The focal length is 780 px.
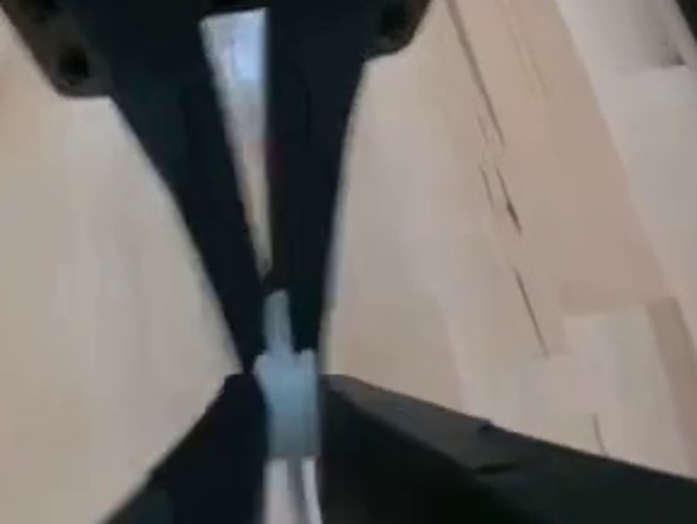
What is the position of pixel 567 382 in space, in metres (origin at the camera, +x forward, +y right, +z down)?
(0.293, 0.076, 0.043)

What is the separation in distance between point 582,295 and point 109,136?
193mm

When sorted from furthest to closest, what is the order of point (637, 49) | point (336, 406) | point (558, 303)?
point (637, 49) > point (558, 303) > point (336, 406)

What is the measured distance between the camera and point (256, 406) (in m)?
0.094

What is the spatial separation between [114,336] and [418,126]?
0.151m

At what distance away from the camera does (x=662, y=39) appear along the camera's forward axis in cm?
36.7

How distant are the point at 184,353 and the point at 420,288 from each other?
3.59 inches

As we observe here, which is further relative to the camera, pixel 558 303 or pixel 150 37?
pixel 558 303

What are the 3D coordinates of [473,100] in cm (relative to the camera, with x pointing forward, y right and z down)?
(34.1, 5.0, -6.7)

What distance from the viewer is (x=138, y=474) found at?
0.257m

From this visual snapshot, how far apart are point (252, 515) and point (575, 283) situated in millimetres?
260

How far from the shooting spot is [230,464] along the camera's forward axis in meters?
0.076

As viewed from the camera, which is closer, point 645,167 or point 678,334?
point 678,334

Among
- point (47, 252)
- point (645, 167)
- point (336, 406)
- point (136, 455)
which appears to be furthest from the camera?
point (645, 167)

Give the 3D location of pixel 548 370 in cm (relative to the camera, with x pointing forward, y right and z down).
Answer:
(29.4, 6.9, 3.9)

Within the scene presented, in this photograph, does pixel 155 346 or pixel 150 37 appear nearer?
pixel 150 37

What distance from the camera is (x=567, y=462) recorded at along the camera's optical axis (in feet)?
0.235

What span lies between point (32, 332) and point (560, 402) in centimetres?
19.0

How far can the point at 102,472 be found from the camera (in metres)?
0.255

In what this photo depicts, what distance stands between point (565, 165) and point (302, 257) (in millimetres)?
239

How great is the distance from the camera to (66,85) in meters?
0.137

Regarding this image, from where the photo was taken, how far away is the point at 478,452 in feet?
0.244

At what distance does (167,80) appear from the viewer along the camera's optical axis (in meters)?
0.111
